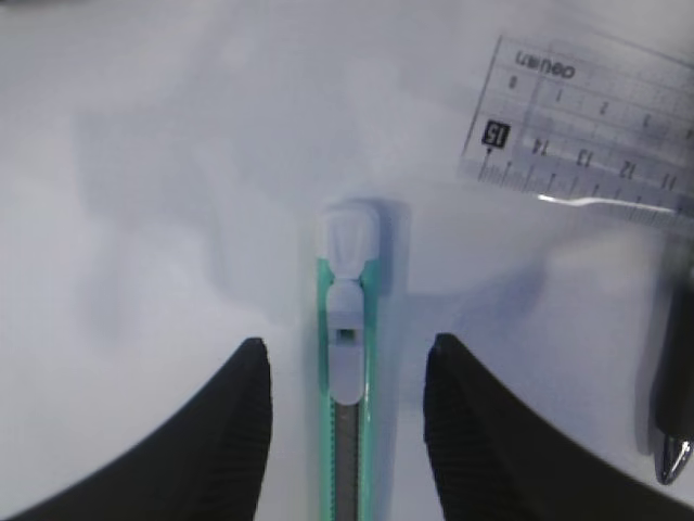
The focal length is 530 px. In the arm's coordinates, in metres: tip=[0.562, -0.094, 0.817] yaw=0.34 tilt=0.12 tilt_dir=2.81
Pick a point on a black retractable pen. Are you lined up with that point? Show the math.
Black retractable pen: at (676, 393)
Going straight down, the gripper lands at: (347, 328)
Gap right in the picture ≈ 0.081 m
Gap up in the picture ≈ -0.016 m
Picture right, in the arm's axes = (cos(yaw), sin(yaw)) = (cos(0.34), sin(0.34)) = (0.943, 0.333)
Picture up, in the arm's axes = (-sin(yaw), cos(yaw)) = (-0.333, 0.943)
Move = gap right × picture right + gap up × picture up = 0.081 × (0.943, 0.333) + (-0.016) × (-0.333, 0.943) = (0.082, 0.012) m
Target = tip + move = (0.562, -0.094) + (0.082, 0.012) = (0.644, -0.082) m
Distance to move = √(0.082² + 0.012²) = 0.083 m
Lined up (within 0.02 m)? 0.083 ≥ 0.02, so no
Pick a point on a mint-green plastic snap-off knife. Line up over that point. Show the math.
Mint-green plastic snap-off knife: at (348, 244)
Going straight down, the gripper lands at: (347, 328)
Gap right in the picture ≈ -0.001 m
Gap up in the picture ≈ 0.019 m
Picture right, in the arm's axes = (cos(yaw), sin(yaw)) = (cos(0.34), sin(0.34)) = (0.943, 0.333)
Picture up, in the arm's axes = (-sin(yaw), cos(yaw)) = (-0.333, 0.943)
Move = gap right × picture right + gap up × picture up = -0.001 × (0.943, 0.333) + 0.019 × (-0.333, 0.943) = (-0.007, 0.018) m
Target = tip + move = (0.562, -0.094) + (-0.007, 0.018) = (0.555, -0.076) m
Distance to move = √((-0.007)² + 0.018²) = 0.019 m
Lined up to begin with (within 0.02 m)? 0.019 < 0.02, so yes
